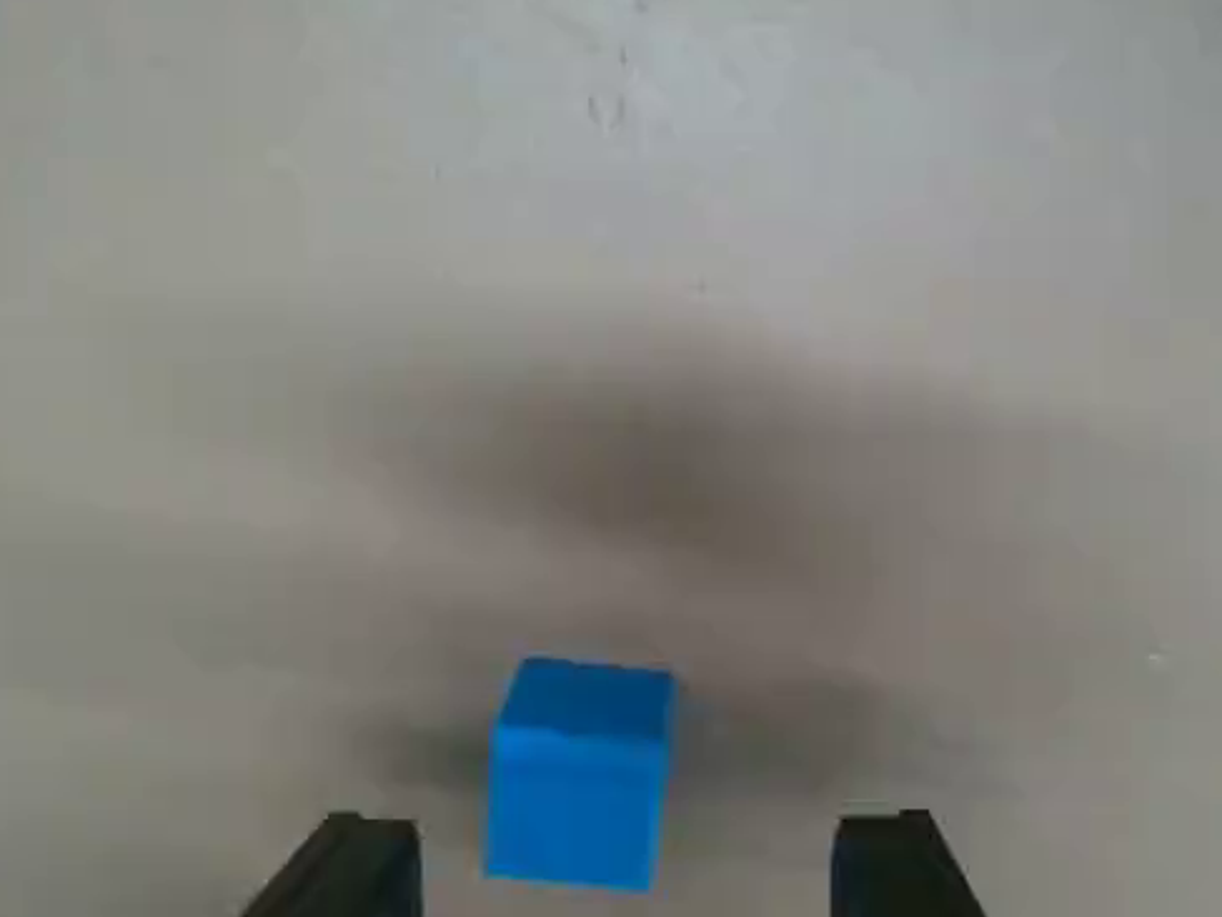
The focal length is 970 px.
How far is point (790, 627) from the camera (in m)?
0.216
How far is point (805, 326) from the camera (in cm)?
19.9
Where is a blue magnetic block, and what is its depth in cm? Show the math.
Position in the image: (582, 767)
Opposite edges: (565, 886), (589, 664)
Size in pixels = sqrt((589 - 565)^2 + (886 - 664)^2) = 223 px
Actual size: about 4.6 cm
Distance = focal length * actual size / size in pixels = 970 * 4.6 / 223 = 20.0 cm
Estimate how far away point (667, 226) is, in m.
0.193
